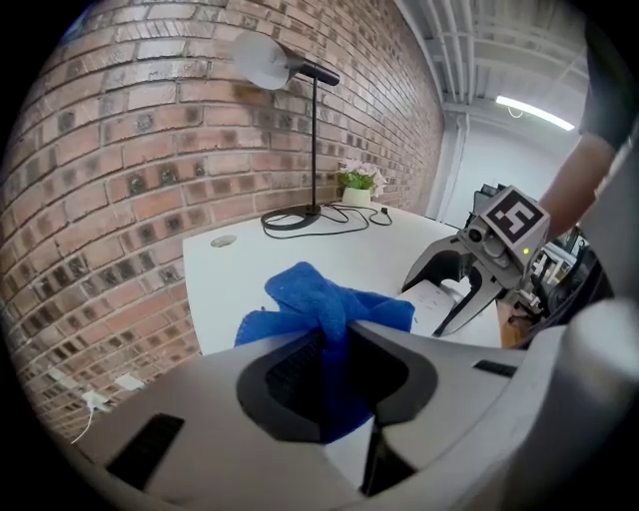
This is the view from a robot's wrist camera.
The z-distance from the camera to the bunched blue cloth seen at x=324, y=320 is 7.9 centimetres.
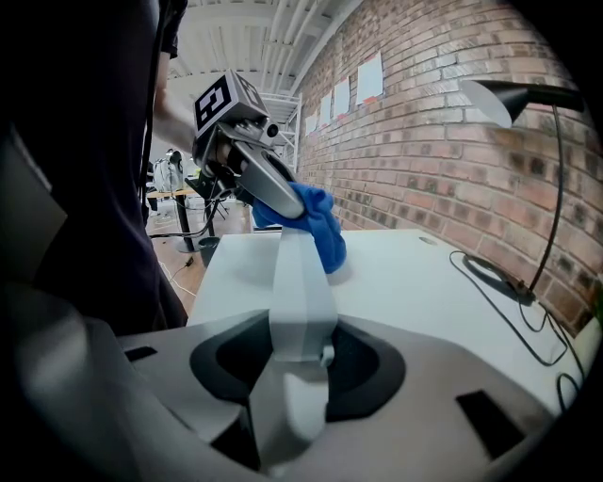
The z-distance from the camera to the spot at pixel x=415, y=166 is 40.6 centimetres.
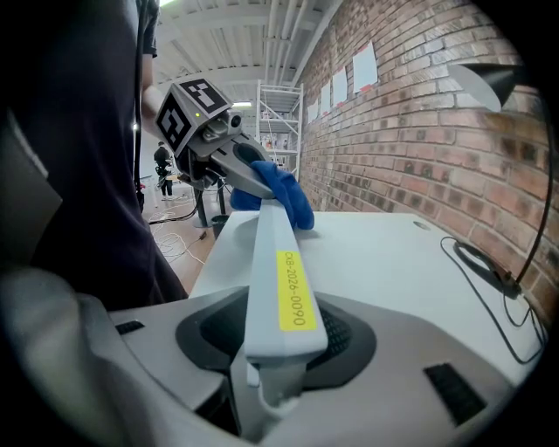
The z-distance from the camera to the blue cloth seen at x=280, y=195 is 17.2 centimetres.
